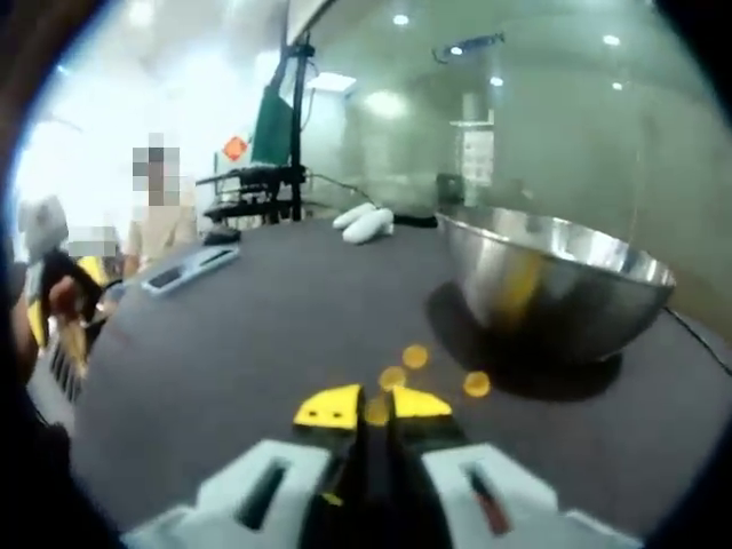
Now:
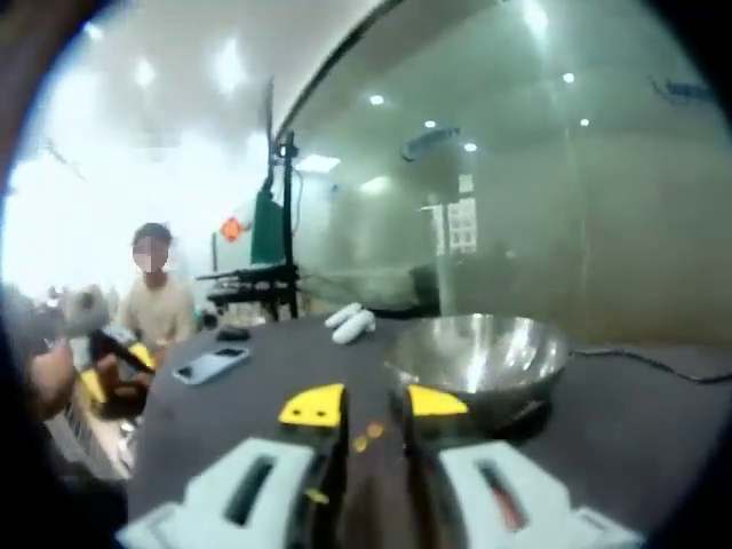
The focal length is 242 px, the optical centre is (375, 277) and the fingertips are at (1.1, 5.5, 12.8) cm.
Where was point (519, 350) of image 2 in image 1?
[598, 262]
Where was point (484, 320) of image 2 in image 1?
[551, 222]
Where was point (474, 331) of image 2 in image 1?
[543, 228]
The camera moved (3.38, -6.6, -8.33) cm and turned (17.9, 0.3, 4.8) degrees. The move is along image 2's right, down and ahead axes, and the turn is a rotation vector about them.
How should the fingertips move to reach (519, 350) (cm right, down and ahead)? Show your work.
Match in image 1: (598, 262)
Lens distortion: too large to triangulate
Depth by eye ≈ 23.9 cm
Right of the camera ≈ 17.0 cm
Down from the camera ≈ 8.6 cm
Offset = (right, down, depth) − fingertips = (17.0, 8.6, 23.9) − (1.1, 5.5, 12.8) = (15.9, 3.1, 11.1) cm
Between the fingers? no
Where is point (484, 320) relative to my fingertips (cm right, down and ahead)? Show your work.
Match in image 1: (551, 222)
Lens distortion: too large to triangulate
Depth by eye ≈ 30.2 cm
Right of the camera ≈ 14.8 cm
Down from the camera ≈ 5.9 cm
Offset = (right, down, depth) − fingertips = (14.8, 5.9, 30.2) − (1.1, 5.5, 12.8) = (13.7, 0.4, 17.4) cm
Between the fingers? no
